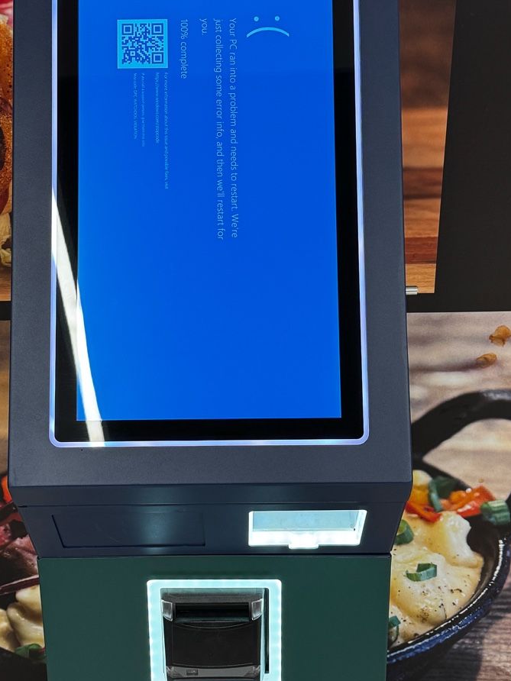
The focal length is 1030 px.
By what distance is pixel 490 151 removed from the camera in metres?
1.94

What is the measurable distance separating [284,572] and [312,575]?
4 cm

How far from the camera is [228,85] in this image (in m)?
1.38

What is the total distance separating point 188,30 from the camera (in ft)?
4.53

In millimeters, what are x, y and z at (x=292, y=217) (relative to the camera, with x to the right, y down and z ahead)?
(48, -163, 1362)

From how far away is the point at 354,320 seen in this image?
135cm

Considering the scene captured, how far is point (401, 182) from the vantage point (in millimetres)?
1342

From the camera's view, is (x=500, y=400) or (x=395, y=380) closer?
(x=395, y=380)

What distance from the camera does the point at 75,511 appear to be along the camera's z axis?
4.33ft

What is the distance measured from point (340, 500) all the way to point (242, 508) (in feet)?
0.41

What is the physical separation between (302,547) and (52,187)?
0.58 m

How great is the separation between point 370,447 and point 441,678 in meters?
1.19

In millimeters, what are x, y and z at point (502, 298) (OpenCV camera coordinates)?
(478, -81, 2024)

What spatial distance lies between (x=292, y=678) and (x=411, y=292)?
826mm

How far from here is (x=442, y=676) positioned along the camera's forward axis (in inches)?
90.2

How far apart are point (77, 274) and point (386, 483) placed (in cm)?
48

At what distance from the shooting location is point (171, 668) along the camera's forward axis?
146 cm

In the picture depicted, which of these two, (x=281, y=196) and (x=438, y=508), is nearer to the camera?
(x=281, y=196)

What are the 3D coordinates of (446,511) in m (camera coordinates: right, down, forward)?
(0.40, 0.36, 2.17)

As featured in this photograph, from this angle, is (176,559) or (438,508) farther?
(438,508)

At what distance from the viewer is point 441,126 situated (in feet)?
6.29
